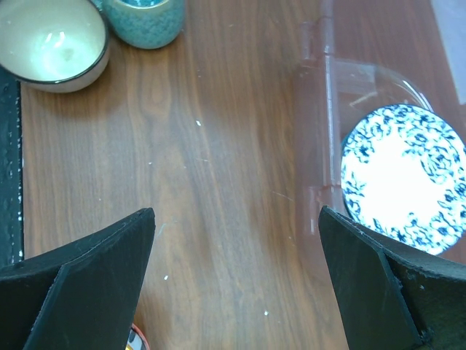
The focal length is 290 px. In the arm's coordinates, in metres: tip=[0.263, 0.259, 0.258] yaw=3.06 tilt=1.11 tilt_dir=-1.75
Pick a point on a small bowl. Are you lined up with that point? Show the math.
Small bowl: at (54, 41)
Where the gripper would land if lowered vertically: (201, 231)
Gap right in the picture ≈ -0.202 m
Gap up in the picture ≈ 0.241 m
Picture right, in the arm's axes = (cos(yaw), sin(yaw)) = (cos(3.06), sin(3.06)) = (-0.997, 0.082)
Picture up, in the arm's axes = (-sin(yaw), cos(yaw)) = (-0.082, -0.997)
Move = gap right × picture right + gap up × picture up = -0.202 × (-0.997, 0.082) + 0.241 × (-0.082, -0.997) = (0.182, -0.257) m
Goal = tip + move = (0.263, 0.259) + (0.182, -0.257) = (0.445, 0.002) m
Length of the move = √(0.182² + (-0.257)²) = 0.315 m
Lined up (within 0.02 m)? 0.315 ≥ 0.02, so no
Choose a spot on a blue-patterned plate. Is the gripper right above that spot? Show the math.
Blue-patterned plate: at (403, 162)
Where the gripper would land if lowered vertically: (201, 231)
Gap right in the picture ≈ 0.284 m
Gap up in the picture ≈ 0.099 m
Picture right, in the arm's axes = (cos(yaw), sin(yaw)) = (cos(3.06), sin(3.06)) = (-0.997, 0.082)
Picture up, in the arm's axes = (-sin(yaw), cos(yaw)) = (-0.082, -0.997)
Move = gap right × picture right + gap up × picture up = 0.284 × (-0.997, 0.082) + 0.099 × (-0.082, -0.997) = (-0.291, -0.075) m
Goal = tip + move = (0.263, 0.259) + (-0.291, -0.075) = (-0.028, 0.184) m
Length of the move = √((-0.291)² + (-0.075)²) = 0.301 m
Lined up (within 0.02 m)? 0.301 ≥ 0.02, so no
